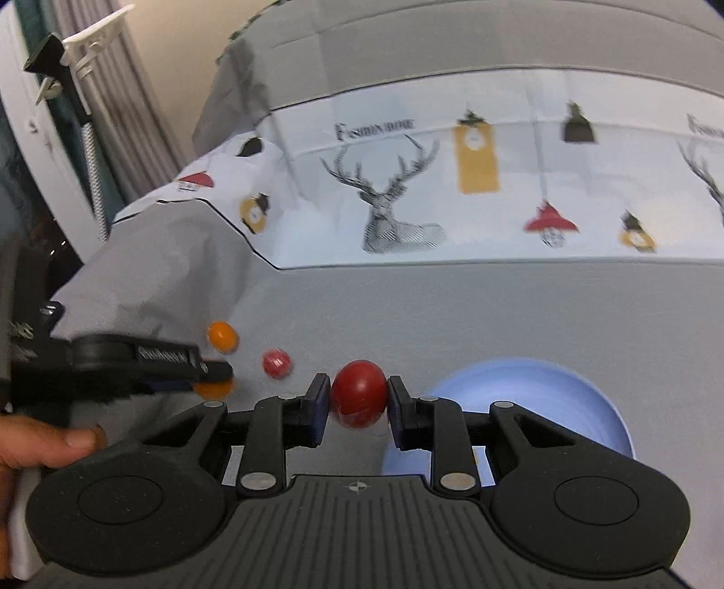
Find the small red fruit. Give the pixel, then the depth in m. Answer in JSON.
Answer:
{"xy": [277, 363], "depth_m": 0.347}

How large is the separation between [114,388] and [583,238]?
51.9 centimetres

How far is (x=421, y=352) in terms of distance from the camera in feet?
1.118

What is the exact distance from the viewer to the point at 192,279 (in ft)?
1.286

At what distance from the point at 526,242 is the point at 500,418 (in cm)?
39.3

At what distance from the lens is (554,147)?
399 mm

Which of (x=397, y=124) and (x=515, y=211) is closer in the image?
(x=515, y=211)

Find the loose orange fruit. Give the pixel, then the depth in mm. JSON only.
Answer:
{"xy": [222, 336], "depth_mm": 402}

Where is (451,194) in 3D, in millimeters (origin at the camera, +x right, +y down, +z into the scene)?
(136, -163, 473)

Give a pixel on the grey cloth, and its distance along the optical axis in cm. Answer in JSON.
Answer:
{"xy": [453, 317], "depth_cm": 36.2}

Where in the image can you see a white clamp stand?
[86,50]

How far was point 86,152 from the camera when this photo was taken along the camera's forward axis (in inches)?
19.82

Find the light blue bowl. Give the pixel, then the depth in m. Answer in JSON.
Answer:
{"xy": [534, 399], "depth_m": 0.256}

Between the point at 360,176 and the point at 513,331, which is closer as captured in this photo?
the point at 513,331

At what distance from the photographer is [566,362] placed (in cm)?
27.8

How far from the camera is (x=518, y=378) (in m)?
0.267

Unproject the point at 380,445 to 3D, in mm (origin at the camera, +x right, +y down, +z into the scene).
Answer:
(18, 122, 277)

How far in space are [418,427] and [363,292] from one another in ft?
1.118

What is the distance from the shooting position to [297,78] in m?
0.476

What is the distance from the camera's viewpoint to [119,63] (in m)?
0.576

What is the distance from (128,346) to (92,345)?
0.88 inches

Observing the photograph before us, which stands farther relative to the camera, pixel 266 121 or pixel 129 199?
pixel 129 199

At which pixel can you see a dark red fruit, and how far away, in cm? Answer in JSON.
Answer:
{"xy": [360, 393], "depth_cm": 13.1}
